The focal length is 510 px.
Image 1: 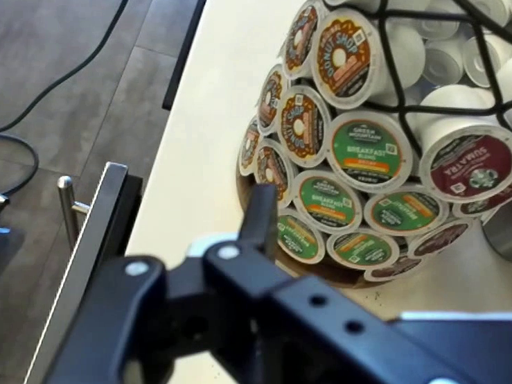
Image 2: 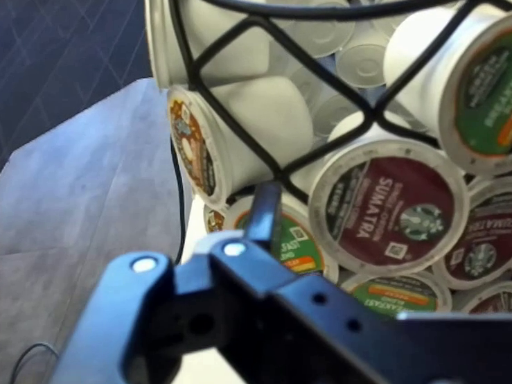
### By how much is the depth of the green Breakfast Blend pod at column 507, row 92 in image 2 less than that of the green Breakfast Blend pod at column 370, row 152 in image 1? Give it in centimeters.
12.5 cm.

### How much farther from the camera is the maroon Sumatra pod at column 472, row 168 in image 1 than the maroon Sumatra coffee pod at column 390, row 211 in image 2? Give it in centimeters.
8.9 cm.

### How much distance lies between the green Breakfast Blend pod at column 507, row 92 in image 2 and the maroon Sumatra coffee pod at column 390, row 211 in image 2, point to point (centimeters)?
5.1 cm.

